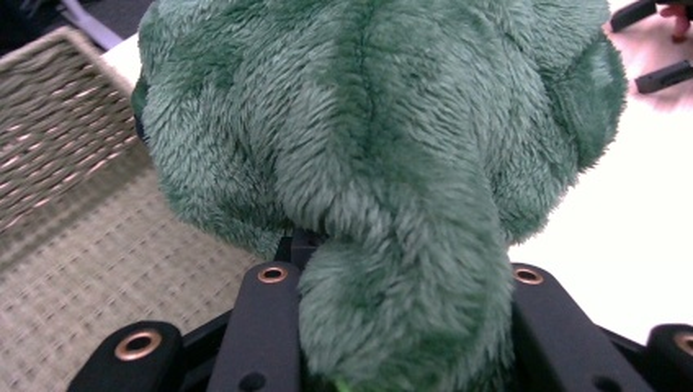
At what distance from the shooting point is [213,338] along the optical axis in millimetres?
70

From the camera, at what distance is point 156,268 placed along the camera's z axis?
0.896 feet

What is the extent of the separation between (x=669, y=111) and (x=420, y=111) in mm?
420

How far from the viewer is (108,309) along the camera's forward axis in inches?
10.25

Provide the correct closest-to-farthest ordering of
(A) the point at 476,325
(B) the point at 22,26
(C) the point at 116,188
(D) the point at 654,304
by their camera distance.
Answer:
1. (A) the point at 476,325
2. (D) the point at 654,304
3. (C) the point at 116,188
4. (B) the point at 22,26

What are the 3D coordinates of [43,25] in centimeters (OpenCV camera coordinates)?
(-119.5, -67.4, 139.4)

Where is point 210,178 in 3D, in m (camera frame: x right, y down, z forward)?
(-0.037, -0.004, 0.097)

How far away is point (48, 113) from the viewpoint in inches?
10.03

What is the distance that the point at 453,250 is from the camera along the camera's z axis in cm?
6.5

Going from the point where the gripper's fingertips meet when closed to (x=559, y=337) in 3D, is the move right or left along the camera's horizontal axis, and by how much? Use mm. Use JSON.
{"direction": "right", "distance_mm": 25}

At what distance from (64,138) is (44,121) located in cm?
1.9

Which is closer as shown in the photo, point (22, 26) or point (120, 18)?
point (22, 26)

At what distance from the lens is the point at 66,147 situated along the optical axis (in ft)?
0.920

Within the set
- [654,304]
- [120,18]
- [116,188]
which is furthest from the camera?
[120,18]

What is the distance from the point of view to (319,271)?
0.073 meters

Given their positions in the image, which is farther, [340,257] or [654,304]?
[654,304]

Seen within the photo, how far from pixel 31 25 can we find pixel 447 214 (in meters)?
1.584

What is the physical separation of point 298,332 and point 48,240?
0.322 m

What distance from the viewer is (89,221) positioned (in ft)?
0.957

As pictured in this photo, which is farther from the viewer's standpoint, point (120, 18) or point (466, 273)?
point (120, 18)

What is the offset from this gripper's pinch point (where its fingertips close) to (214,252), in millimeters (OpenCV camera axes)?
(-113, 38, 166)

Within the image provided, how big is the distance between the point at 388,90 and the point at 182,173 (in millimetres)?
60

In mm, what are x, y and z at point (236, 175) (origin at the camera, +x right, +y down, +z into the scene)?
(-29, -5, 95)

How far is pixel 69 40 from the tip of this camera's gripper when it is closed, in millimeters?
249

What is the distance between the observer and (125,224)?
11.44 inches

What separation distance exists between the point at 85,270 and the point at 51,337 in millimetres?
49

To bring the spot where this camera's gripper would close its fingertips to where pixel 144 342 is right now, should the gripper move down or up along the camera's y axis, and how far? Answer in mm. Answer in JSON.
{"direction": "down", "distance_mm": 19}
